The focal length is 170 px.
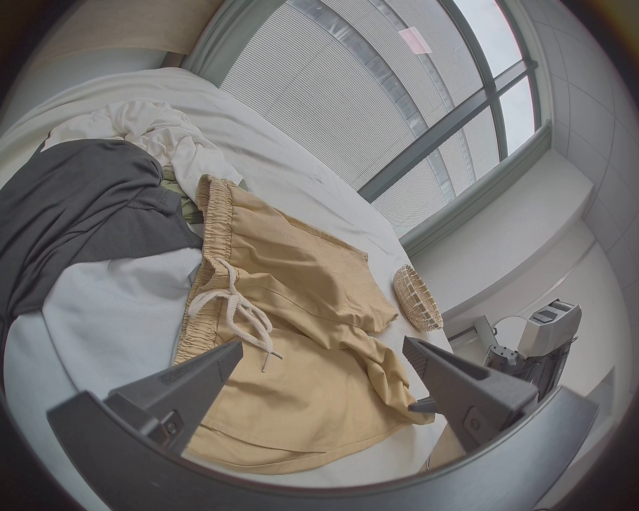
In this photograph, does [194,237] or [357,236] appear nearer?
[194,237]

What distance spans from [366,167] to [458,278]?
1472mm

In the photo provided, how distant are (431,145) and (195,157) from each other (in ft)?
5.01

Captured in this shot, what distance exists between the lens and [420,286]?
2.218 ft

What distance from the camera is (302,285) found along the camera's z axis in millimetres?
218

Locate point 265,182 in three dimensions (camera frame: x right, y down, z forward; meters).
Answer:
(-0.126, -0.173, 0.382)

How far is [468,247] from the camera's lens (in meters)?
1.49

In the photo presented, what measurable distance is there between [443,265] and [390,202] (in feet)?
3.18

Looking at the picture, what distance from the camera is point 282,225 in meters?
0.22

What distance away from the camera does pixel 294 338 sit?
210 mm

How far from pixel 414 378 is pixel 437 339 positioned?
0.45 meters

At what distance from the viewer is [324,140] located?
1.07m

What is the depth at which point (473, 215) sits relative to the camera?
59.15 inches

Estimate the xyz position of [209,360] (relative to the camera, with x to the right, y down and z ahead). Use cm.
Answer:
(-4.7, 4.6, 6.0)

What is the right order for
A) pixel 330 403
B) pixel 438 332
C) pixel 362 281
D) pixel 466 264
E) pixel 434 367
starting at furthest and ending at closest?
pixel 466 264 → pixel 438 332 → pixel 362 281 → pixel 330 403 → pixel 434 367

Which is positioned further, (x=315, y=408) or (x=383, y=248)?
(x=383, y=248)

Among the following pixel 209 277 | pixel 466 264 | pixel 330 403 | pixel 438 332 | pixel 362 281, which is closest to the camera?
pixel 209 277

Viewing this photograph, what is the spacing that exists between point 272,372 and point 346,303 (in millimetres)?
144

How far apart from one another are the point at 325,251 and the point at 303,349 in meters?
0.23

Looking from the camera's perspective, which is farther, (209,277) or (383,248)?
(383,248)

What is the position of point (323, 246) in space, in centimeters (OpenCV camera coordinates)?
(1.3, -2.1, 40.6)

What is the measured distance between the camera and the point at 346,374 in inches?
9.23

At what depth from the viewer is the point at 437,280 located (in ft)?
5.45
